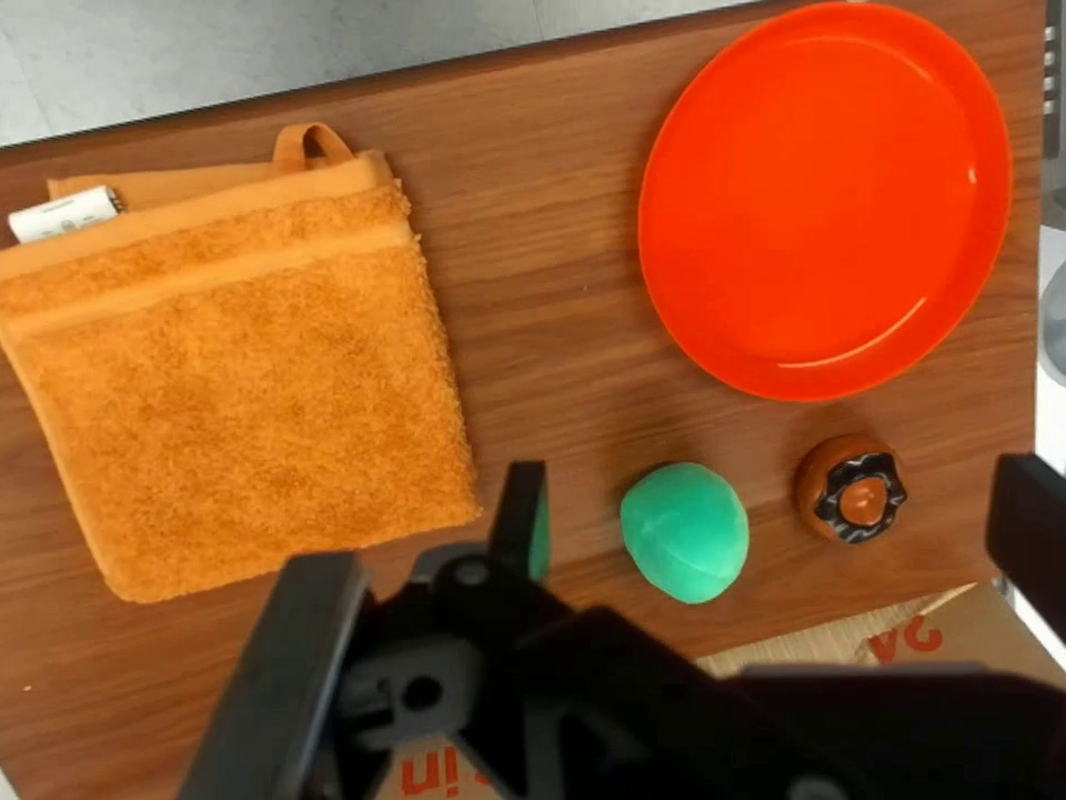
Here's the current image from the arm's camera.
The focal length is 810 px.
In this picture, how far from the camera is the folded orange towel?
35.7 cm
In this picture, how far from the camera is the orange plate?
40.0 cm
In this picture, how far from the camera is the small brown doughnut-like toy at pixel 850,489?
44.2 cm
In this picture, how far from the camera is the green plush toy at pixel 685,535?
39.3 cm
